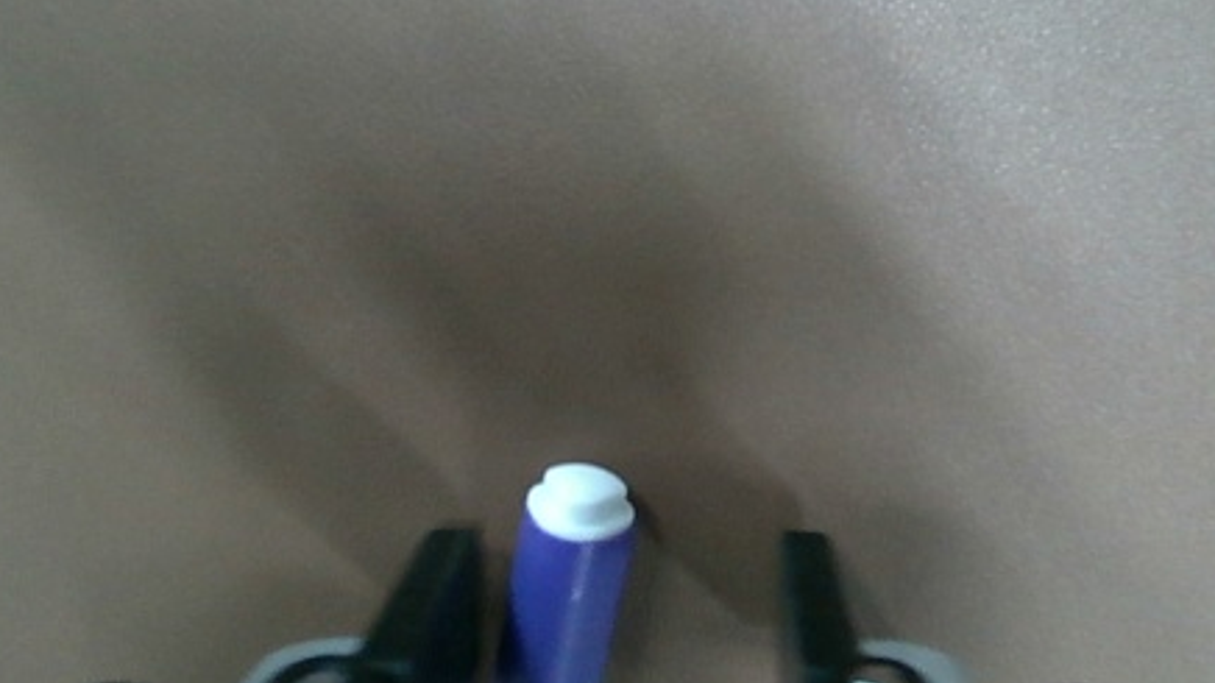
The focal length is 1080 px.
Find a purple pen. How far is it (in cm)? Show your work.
Pixel: (558, 648)
Edges: (503, 647), (604, 670)
Size in the image = sqrt((604 - 503)**2 + (670 - 647)**2) = 104 px
Physical size ~ 1.4 cm
Depth = focal length * physical size / size in the image = 1080 * 1.4 / 104 = 14.5 cm
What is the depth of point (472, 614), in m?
0.157
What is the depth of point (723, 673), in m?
0.158
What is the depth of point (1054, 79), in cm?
14.4
